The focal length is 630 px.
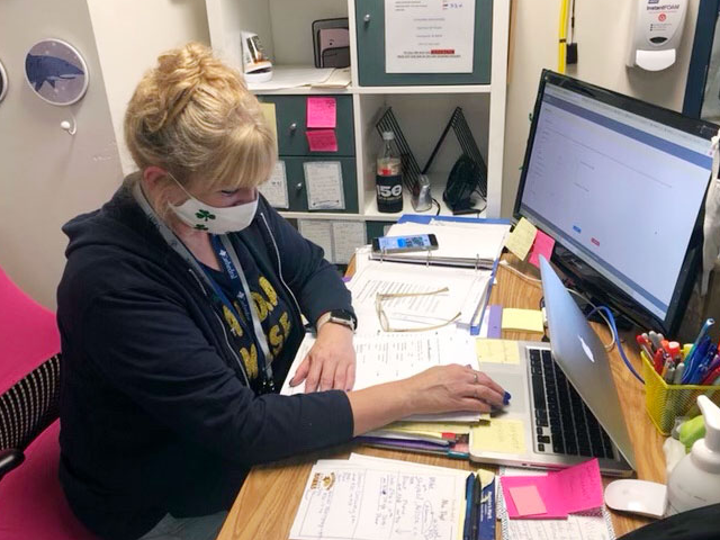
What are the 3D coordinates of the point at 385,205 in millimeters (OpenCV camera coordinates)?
(81, -208, 2033)

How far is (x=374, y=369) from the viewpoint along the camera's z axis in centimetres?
110

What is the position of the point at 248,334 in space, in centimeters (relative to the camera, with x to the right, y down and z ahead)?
(-21, 12, 118)

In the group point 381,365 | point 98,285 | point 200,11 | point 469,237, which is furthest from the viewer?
point 200,11

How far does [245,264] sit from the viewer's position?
4.03 ft

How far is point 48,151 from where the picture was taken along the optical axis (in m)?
1.71

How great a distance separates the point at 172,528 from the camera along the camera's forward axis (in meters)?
1.13

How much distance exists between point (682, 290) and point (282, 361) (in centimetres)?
76

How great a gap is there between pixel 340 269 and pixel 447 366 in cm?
118

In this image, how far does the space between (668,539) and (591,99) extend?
0.85 metres

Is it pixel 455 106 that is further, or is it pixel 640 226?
pixel 455 106

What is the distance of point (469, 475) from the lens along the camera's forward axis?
0.87m

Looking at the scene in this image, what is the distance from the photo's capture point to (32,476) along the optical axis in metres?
1.22

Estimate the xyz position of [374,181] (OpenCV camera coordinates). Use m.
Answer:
(0.05, -0.31, 2.21)

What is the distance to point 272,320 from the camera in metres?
1.25

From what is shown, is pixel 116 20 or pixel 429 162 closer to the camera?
pixel 116 20

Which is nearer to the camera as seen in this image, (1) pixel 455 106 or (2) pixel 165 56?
(2) pixel 165 56

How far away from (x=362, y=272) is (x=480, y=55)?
0.75 meters

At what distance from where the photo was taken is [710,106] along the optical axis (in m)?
3.30

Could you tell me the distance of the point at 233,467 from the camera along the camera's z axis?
1.16 metres

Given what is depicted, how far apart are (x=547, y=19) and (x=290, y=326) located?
1.46 meters

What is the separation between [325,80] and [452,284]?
888 millimetres

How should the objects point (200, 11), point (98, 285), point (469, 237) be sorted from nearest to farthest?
point (98, 285)
point (469, 237)
point (200, 11)
